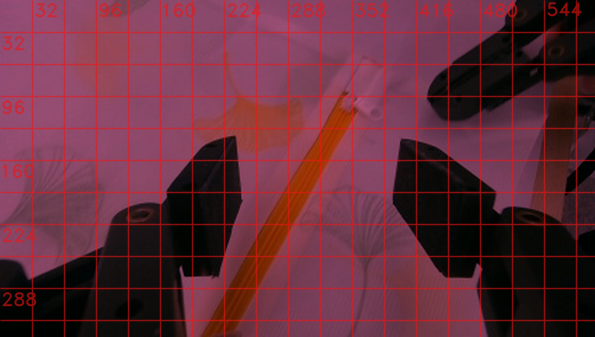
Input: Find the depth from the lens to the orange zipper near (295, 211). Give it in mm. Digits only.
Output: 140
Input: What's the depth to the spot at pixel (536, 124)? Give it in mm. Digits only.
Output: 184
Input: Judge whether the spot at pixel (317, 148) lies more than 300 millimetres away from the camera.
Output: No.
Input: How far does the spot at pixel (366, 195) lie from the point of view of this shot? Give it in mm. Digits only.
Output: 148
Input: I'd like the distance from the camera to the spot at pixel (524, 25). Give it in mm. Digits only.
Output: 137
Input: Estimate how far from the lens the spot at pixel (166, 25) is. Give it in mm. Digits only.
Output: 176
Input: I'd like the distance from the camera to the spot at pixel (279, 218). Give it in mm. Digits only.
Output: 138
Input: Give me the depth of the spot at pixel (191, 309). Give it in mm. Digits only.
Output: 118
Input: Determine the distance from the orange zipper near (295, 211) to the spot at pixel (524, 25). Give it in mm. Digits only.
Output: 134
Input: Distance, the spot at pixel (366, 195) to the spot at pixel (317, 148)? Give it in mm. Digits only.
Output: 34
